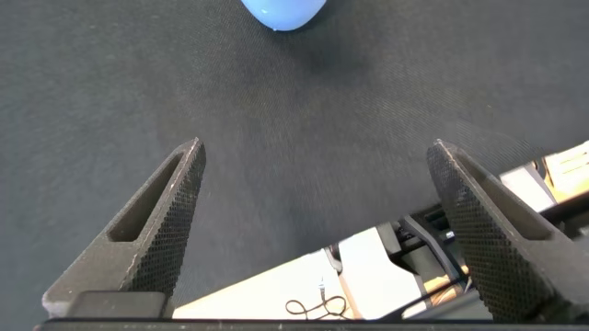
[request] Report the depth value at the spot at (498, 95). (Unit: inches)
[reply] Its depth is about 8.8 inches.
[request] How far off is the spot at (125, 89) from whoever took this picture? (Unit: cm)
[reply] It's 22.6 centimetres away.
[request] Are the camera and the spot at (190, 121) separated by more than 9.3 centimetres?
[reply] yes
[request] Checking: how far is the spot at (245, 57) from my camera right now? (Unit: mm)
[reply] About 224 millimetres from the camera.
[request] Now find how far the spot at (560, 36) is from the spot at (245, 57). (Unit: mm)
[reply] It comes to 238 millimetres.
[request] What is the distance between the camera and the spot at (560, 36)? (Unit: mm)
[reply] Estimated at 222 millimetres.
